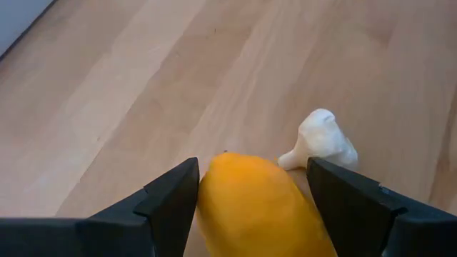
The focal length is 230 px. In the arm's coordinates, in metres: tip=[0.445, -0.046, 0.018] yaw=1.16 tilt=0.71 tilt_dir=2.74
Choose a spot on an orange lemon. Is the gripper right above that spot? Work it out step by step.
Orange lemon: at (260, 207)
Spot straight below the gripper: (251, 171)
Gap right in the picture ≈ 0.002 m
Gap up in the picture ≈ -0.017 m
Picture right, in the arm's axes = (cos(yaw), sin(yaw)) = (cos(1.16), sin(1.16)) = (0.399, 0.917)
Picture up, in the arm's axes = (-sin(yaw), cos(yaw)) = (-0.917, 0.399)
Move = gap right × picture right + gap up × picture up = 0.002 × (0.399, 0.917) + (-0.017) × (-0.917, 0.399) = (0.016, -0.005) m
New position = tip + move = (0.445, -0.046) + (0.016, -0.005) = (0.461, -0.051) m
Distance to move = √(0.016² + (-0.005)²) = 0.017 m
Lined up (within 0.02 m)? 0.017 < 0.02, so yes
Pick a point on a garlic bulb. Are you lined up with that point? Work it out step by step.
Garlic bulb: at (322, 140)
Spot straight below the gripper: (251, 171)
Gap right in the picture ≈ 0.034 m
Gap up in the picture ≈ 0.014 m
Picture right, in the arm's axes = (cos(yaw), sin(yaw)) = (cos(1.16), sin(1.16)) = (0.399, 0.917)
Picture up, in the arm's axes = (-sin(yaw), cos(yaw)) = (-0.917, 0.399)
Move = gap right × picture right + gap up × picture up = 0.034 × (0.399, 0.917) + 0.014 × (-0.917, 0.399) = (0.001, 0.037) m
New position = tip + move = (0.445, -0.046) + (0.001, 0.037) = (0.446, -0.009) m
Distance to move = √(0.001² + 0.037²) = 0.037 m
Lined up (within 0.02 m)? 0.037 ≥ 0.02, so no
